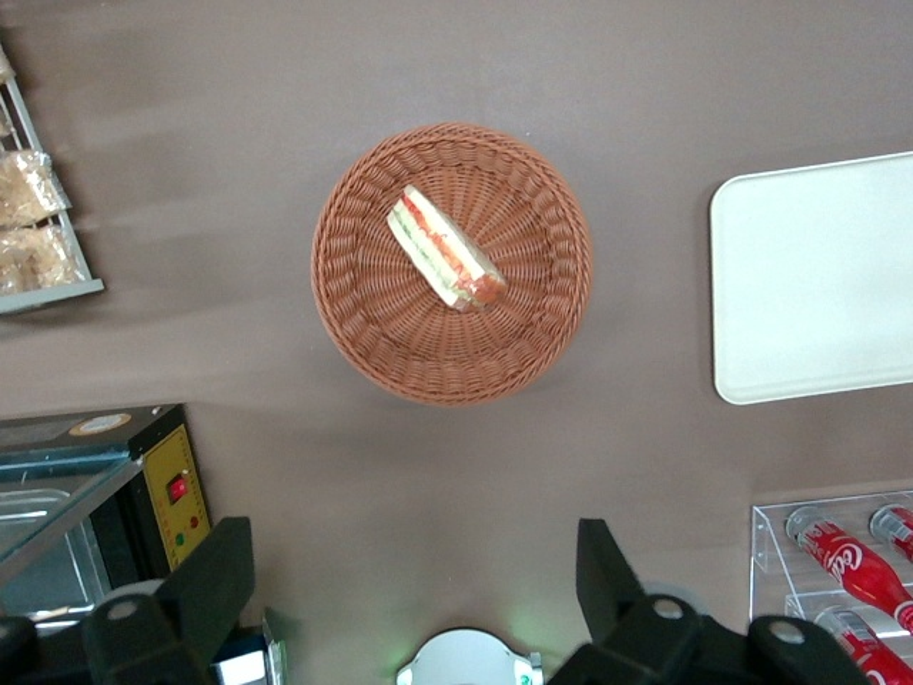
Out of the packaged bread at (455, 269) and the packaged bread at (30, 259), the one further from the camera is the packaged bread at (30, 259).
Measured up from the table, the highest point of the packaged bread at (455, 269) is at 13.3 cm.
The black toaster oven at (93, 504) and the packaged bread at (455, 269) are 39.2 cm apart.
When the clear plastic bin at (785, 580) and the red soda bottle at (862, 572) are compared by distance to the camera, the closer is the red soda bottle.
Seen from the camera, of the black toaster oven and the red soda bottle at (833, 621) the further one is the red soda bottle.
